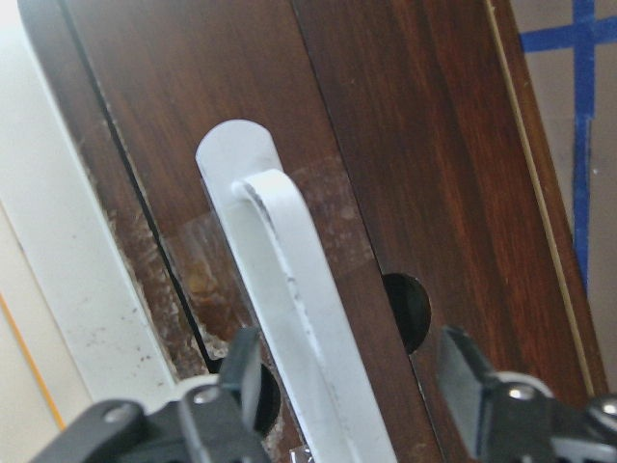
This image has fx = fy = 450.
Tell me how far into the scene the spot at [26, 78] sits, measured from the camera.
147 mm.

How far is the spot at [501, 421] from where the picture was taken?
87 mm.

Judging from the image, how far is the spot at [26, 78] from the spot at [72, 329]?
85 mm.

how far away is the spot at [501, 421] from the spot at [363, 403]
73 mm.

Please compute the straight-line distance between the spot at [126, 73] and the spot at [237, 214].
61 mm.

